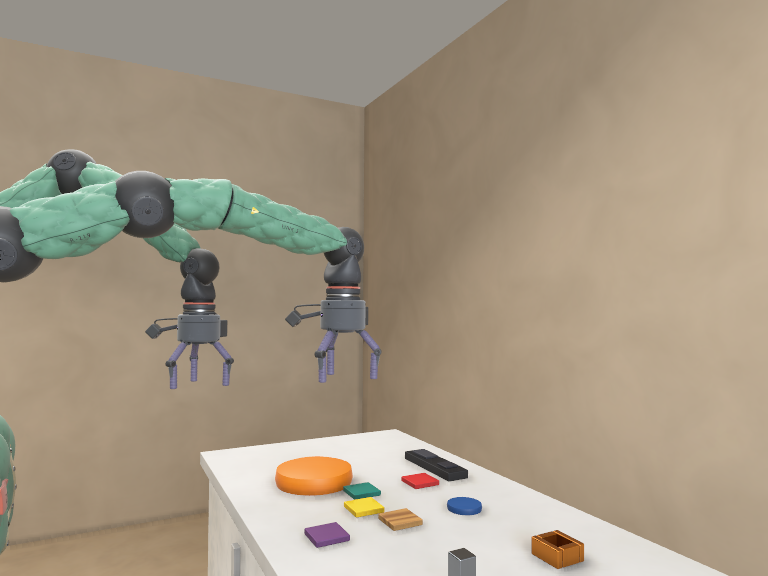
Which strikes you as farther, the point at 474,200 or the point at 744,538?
the point at 474,200

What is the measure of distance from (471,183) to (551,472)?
140.3 cm

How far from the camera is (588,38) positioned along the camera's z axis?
2059 mm

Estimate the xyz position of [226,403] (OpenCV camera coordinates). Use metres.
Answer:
(-0.989, 0.725, 3.361)

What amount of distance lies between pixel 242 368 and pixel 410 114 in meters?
1.902

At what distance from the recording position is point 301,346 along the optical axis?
3.596 m

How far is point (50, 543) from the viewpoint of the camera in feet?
9.371

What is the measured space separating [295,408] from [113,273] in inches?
55.08

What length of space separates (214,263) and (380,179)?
8.612 ft

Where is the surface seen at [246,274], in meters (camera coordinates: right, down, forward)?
(-0.883, -0.087, 3.437)

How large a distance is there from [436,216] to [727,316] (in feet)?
5.419

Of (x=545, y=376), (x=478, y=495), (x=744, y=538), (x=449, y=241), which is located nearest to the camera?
(x=478, y=495)

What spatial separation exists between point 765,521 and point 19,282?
3388 millimetres

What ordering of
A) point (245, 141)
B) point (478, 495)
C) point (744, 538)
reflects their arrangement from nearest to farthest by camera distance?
point (478, 495) < point (744, 538) < point (245, 141)

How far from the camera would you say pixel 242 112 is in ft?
11.311

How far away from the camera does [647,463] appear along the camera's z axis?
1804 mm

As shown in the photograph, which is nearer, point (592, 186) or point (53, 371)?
point (592, 186)

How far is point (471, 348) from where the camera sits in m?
2.679

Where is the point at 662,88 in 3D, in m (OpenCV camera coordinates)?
(0.926, -0.663, 1.780)

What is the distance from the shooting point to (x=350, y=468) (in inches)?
42.35

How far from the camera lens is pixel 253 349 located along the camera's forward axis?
11.308 ft

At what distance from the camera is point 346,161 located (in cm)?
377.9

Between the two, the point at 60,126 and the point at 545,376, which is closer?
the point at 545,376
